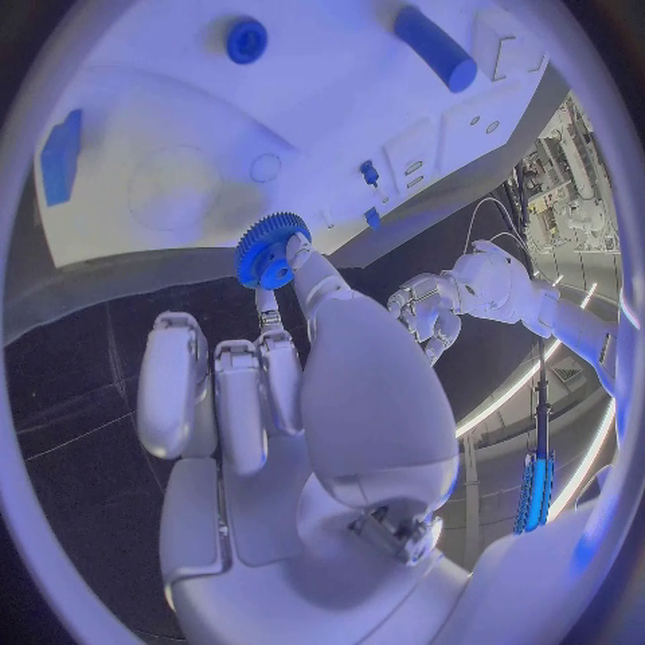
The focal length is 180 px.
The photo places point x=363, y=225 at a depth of 12 inches.
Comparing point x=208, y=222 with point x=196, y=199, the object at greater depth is point x=208, y=222.
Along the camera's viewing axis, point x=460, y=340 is 36 inches out.
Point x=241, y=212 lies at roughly 5 inches from the camera.
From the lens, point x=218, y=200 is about 4 inches away.
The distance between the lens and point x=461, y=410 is 39 inches.
